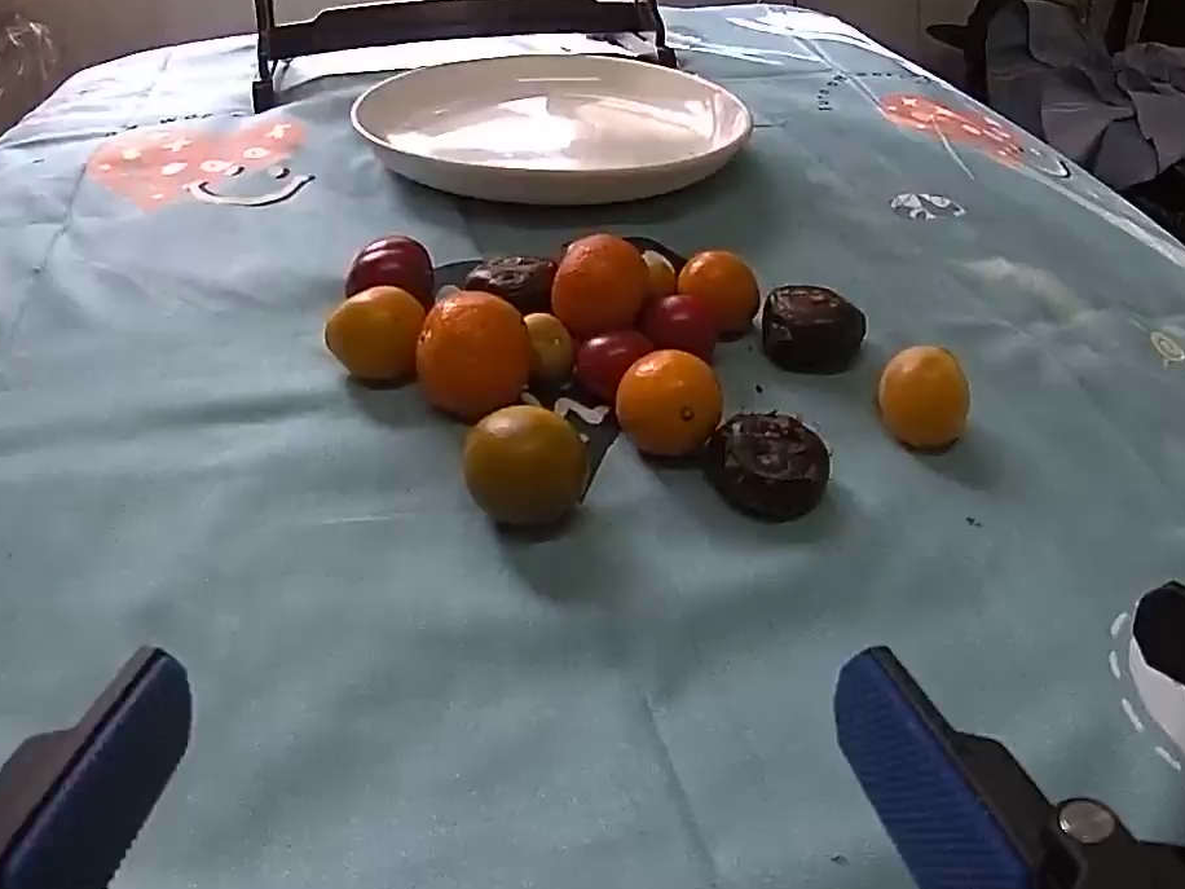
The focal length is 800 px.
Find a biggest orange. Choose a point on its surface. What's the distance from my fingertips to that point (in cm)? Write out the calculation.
Where the fingertips would meet: pixel (507, 631), depth ≈ 13.1 cm
Biggest orange: pixel (476, 343), depth ≈ 27.9 cm
Forward = object depth - fingertip depth = 27.9 - 13.1 = 14.8 cm
Right of the fingertips ≈ -1.1 cm
Down from the fingertips ≈ -6.3 cm
Total distance = √(forward² + right² + down²) = √(14.8² + (-1.1)² + (-6.3)²) = 16.1 cm
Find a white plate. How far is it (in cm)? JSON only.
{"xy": [541, 126], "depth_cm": 52.2}
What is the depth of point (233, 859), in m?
0.167
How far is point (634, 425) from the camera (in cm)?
27.0
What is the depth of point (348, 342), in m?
0.304
